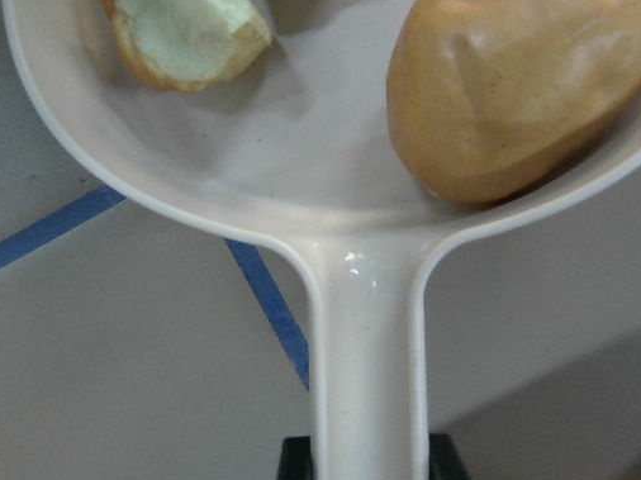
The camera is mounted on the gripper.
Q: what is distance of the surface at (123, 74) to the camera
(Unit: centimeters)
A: 19.9 cm
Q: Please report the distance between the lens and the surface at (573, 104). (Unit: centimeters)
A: 15.0 cm
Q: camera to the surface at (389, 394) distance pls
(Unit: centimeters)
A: 13.8 cm
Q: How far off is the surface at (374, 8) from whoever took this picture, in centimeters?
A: 20.3 cm
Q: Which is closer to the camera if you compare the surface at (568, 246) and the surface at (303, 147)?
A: The surface at (303, 147)
